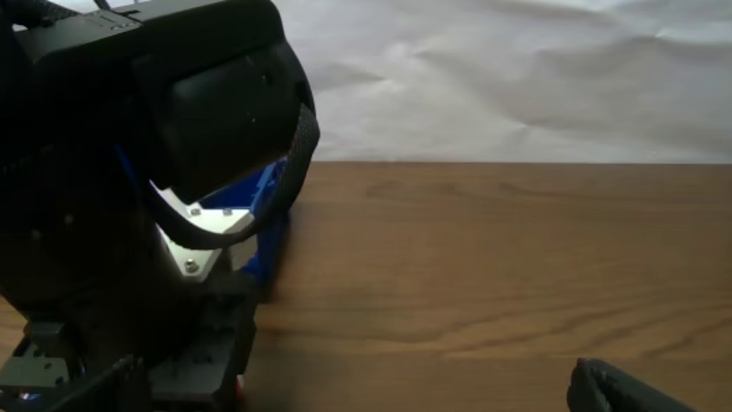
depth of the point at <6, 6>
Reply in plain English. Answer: 5.0 inches.
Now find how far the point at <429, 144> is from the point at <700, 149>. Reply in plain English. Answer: Around 14.2 inches.
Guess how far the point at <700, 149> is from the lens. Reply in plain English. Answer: 23.7 inches.
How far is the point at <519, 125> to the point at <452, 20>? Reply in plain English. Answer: Close to 6.2 inches.
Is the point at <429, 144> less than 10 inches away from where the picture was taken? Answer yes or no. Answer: No
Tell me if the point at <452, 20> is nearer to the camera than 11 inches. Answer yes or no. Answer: No
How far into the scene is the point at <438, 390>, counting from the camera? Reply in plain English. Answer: 11.5 inches from the camera.
